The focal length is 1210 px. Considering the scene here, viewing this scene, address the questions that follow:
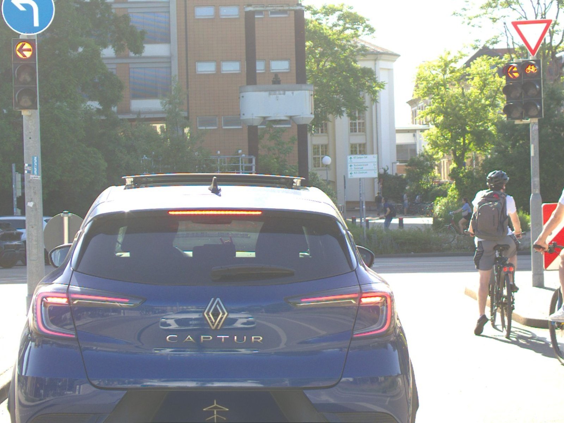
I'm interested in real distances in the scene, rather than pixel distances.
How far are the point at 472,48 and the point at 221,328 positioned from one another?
67.0 metres

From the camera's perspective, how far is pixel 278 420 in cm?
485

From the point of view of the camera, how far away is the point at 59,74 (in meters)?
54.1

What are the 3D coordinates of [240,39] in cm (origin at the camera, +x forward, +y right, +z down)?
(7944, -272, -1124)

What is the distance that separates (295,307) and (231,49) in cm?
7536

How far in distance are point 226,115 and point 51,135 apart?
92.2ft

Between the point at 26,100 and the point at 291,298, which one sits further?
the point at 26,100

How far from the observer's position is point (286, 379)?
487 centimetres

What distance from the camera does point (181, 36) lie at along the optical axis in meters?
79.4

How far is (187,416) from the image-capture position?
16.1 ft

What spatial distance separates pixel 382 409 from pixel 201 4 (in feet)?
249

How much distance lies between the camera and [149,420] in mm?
4896

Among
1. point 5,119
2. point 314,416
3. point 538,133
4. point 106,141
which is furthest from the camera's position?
point 106,141

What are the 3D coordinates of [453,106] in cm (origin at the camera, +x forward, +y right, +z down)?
(7684, 1090, -661)

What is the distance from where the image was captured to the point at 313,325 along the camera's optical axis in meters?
4.91

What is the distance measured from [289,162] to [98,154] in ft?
52.4

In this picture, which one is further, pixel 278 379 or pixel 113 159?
pixel 113 159

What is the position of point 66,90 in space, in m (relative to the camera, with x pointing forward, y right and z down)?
(53.04, -9.50, -5.31)

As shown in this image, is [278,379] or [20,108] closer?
[278,379]

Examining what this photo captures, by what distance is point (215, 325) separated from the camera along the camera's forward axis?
478 cm

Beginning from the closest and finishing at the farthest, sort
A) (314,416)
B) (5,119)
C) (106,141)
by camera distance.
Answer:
(314,416), (5,119), (106,141)

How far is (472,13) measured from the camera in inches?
2685

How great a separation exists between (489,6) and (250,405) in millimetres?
67675
